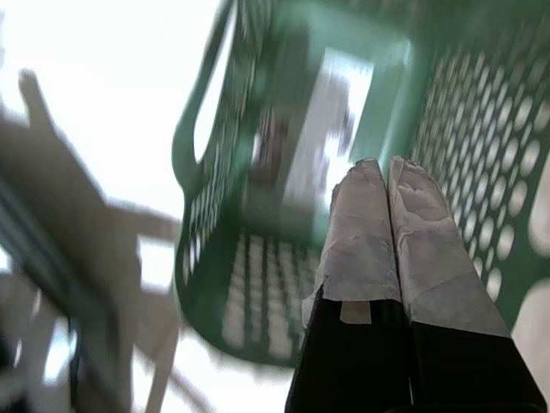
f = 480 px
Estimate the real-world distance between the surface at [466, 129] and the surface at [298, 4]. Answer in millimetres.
262
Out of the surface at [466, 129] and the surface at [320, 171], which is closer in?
surface at [466, 129]
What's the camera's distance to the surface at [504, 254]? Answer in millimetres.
394
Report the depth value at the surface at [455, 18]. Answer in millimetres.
508
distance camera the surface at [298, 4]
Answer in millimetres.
590
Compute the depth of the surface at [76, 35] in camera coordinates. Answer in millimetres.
601
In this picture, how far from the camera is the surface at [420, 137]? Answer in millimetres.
590
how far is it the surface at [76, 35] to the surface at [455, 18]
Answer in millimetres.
443
